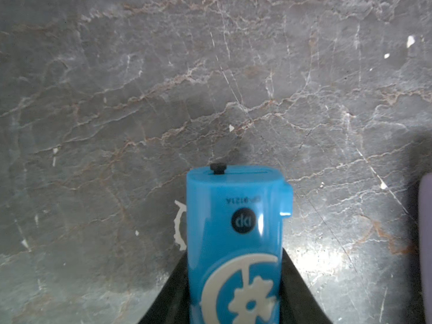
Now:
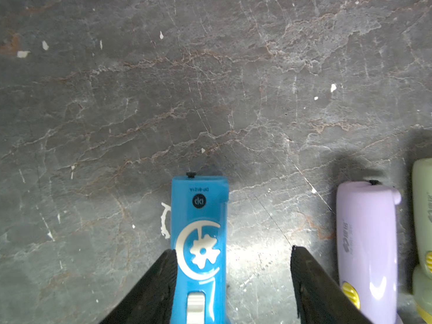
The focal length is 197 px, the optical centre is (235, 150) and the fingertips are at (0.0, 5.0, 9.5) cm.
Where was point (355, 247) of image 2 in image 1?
out of view
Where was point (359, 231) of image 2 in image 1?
out of view
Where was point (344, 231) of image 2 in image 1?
out of view
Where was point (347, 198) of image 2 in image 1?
out of view
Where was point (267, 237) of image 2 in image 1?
[319, 250]
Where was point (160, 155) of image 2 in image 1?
[173, 134]
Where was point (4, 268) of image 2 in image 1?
out of view
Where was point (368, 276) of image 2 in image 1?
out of view
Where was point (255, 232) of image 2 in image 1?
[303, 243]
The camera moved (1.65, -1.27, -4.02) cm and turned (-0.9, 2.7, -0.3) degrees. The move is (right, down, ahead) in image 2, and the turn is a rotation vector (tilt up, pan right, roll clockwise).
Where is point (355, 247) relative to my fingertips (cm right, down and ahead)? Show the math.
In image 1: out of view, so can't triangulate
Estimated depth ~ 13.5 cm
Right of the camera ~ 8.3 cm
Down from the camera ~ 6.3 cm
From the fingertips = (right, down, depth) - fingertips = (8.3, 6.3, 13.5) - (0.0, 5.0, 9.5) = (8.3, 1.3, 4.0) cm
Is that point where the fingertips would close? no
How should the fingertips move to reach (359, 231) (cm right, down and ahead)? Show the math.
In image 1: out of view, so can't triangulate
Estimated depth ~ 13.3 cm
Right of the camera ~ 8.4 cm
Down from the camera ~ 5.2 cm
From the fingertips = (right, down, depth) - fingertips = (8.4, 5.2, 13.3) - (0.0, 5.0, 9.5) = (8.4, 0.2, 3.8) cm
Is that point where the fingertips would close? no
